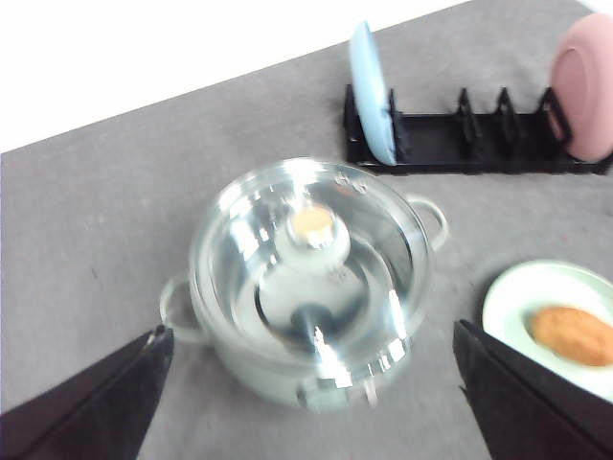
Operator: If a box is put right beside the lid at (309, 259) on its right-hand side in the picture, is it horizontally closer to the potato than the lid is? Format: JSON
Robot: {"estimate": "yes"}
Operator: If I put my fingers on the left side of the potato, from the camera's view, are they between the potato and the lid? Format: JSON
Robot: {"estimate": "yes"}
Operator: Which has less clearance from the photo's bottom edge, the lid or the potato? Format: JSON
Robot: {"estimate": "the potato"}
